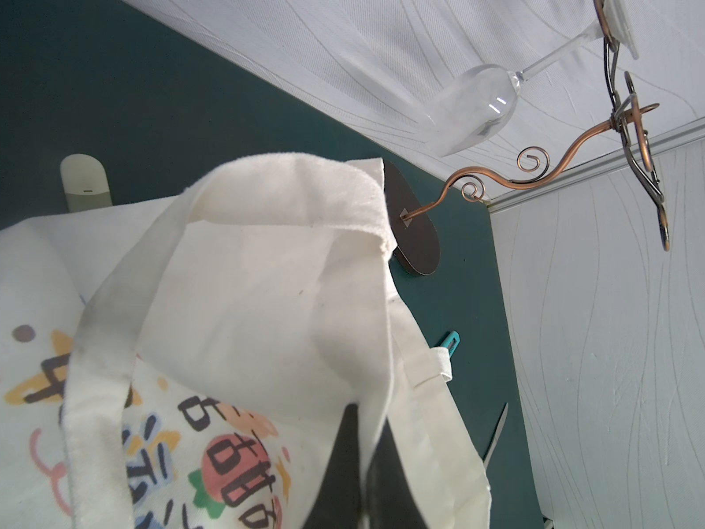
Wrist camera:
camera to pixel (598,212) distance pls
It's roughly 0.653 m from the lens.
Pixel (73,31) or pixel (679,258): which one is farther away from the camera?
pixel (679,258)
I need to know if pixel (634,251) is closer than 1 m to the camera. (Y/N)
Y
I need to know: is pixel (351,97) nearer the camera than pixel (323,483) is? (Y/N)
N
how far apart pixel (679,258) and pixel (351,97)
That's roughly 0.691 m.
